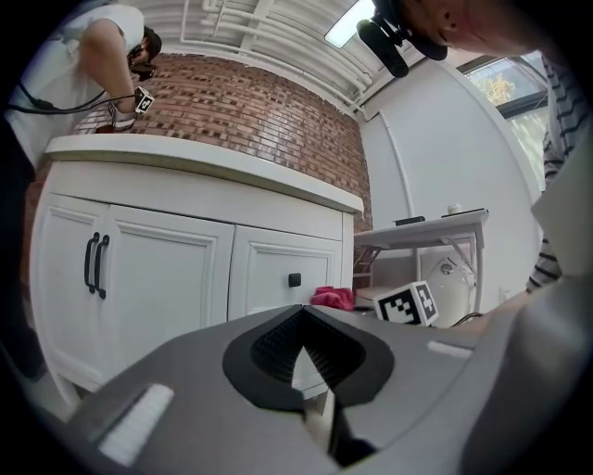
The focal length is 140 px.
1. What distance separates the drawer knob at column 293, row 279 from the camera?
The depth is 305 mm.
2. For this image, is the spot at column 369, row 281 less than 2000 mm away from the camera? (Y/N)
Y
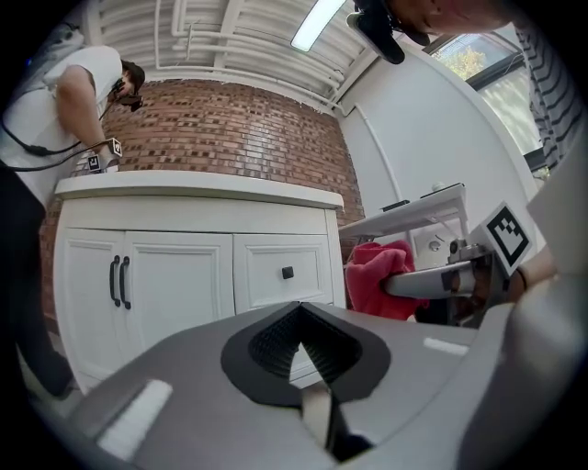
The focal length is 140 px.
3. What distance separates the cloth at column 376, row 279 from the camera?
The depth is 138 mm.
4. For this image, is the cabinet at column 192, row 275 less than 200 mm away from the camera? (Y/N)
N
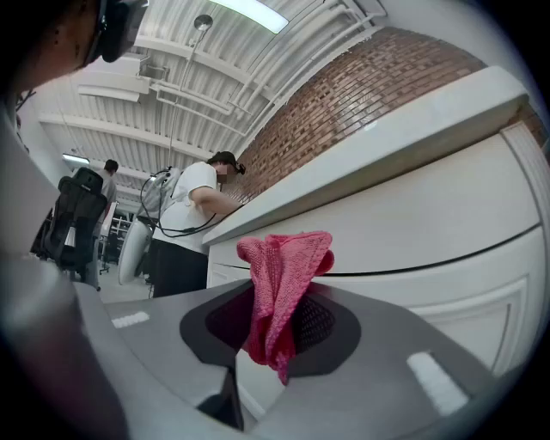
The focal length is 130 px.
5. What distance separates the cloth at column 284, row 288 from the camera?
The depth is 80 mm.
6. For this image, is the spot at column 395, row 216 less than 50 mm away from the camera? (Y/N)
N
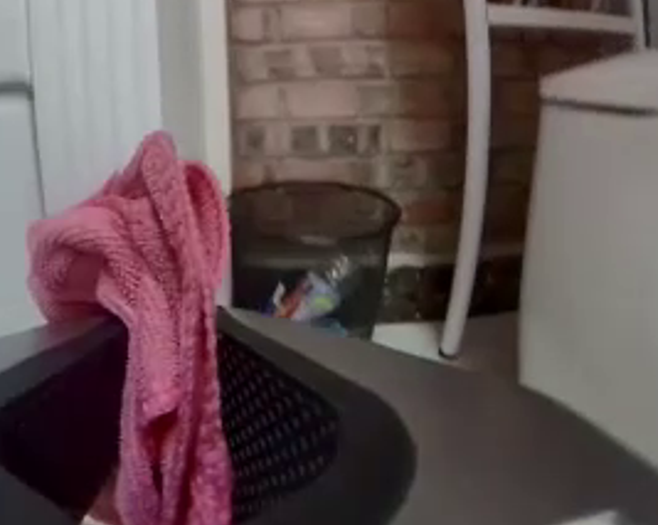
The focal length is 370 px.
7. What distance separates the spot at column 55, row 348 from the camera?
The depth is 72 mm.
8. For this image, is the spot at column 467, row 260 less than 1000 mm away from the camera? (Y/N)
Y
